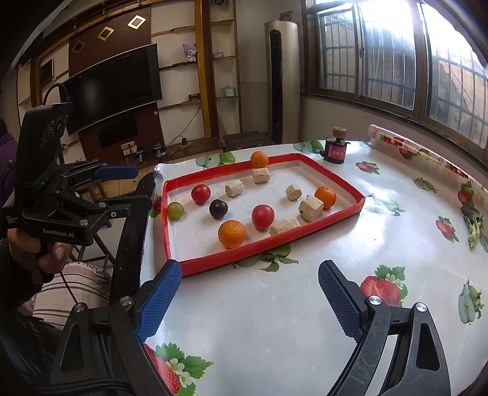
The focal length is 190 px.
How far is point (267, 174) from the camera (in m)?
0.344
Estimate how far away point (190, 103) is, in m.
1.790
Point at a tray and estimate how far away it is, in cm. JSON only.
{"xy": [192, 242], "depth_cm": 24.4}
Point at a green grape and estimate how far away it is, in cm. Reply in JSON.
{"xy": [175, 208], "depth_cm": 27.5}
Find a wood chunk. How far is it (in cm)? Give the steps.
Location: (310, 208)
Edge pixels: (303, 217), (317, 198)
Span in the image = sqrt((317 - 303)^2 + (217 - 198)^2) = 24 px
Actual span: about 3.4 cm
Depth = focal length * actual span / span in the image = 190 * 3.4 / 24 = 26.9 cm
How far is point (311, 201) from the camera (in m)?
0.254
